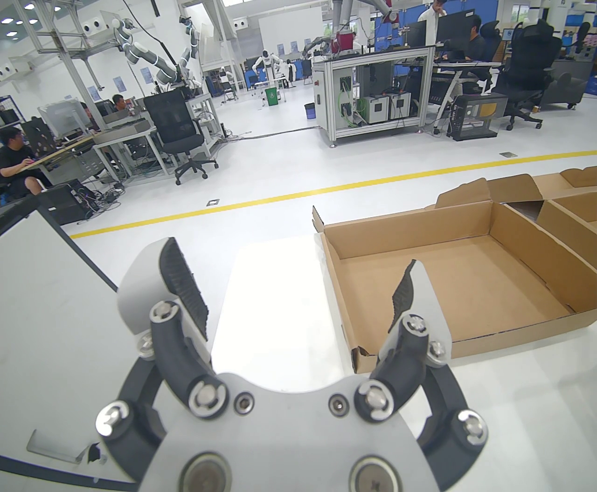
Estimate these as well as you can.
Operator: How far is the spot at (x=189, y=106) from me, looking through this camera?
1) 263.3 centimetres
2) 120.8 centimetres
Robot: 1)
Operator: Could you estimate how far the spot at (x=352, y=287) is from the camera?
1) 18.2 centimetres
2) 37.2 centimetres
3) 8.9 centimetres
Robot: 2)
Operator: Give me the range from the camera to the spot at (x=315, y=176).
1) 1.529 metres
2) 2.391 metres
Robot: 2)
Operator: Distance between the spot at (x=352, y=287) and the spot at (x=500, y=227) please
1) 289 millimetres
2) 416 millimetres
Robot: 1)
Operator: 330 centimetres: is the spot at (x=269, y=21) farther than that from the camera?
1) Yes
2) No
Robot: 1)
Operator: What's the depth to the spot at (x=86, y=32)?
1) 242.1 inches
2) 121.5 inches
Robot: 2)
